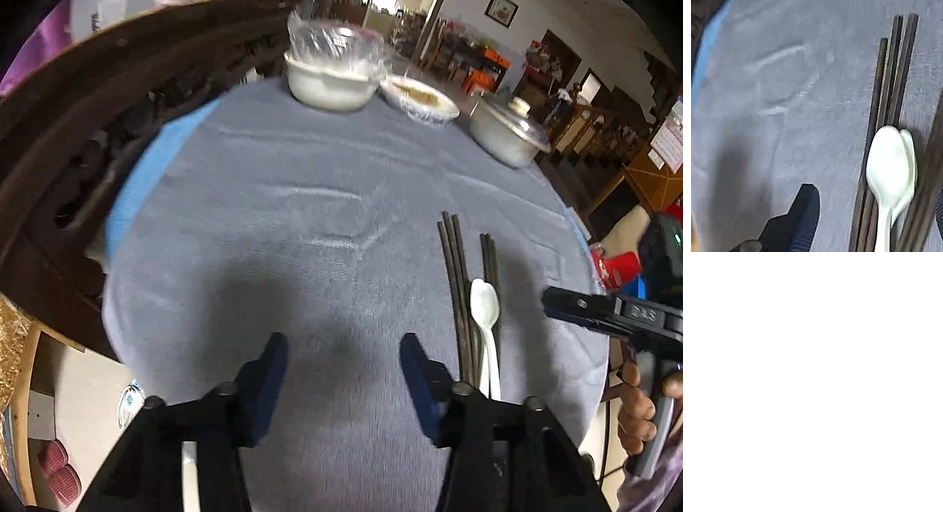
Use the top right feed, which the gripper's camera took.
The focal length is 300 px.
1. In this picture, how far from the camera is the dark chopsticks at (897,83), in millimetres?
It's roughly 198 millimetres from the lens.
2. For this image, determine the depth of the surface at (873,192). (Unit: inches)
It's about 7.0 inches away.
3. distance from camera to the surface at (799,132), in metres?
Close to 0.250 metres.
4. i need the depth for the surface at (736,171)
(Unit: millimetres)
The surface at (736,171) sits about 298 millimetres away.
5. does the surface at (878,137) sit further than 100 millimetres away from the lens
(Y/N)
Y
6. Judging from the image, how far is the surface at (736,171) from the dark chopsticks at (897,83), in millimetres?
Estimated: 188 millimetres.
